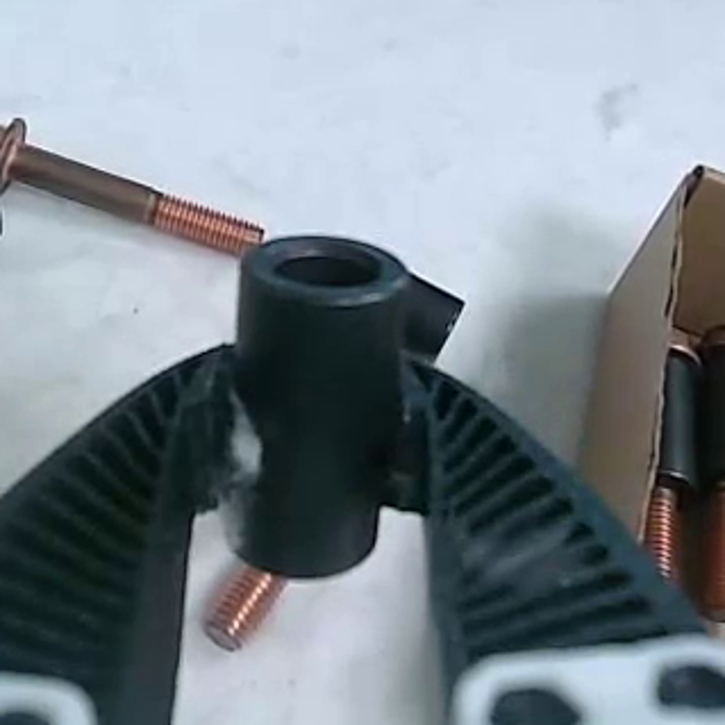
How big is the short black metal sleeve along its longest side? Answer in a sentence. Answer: It measures roughly 1.7 in.
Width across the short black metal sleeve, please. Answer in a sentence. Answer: My estimate is 0.8 in.
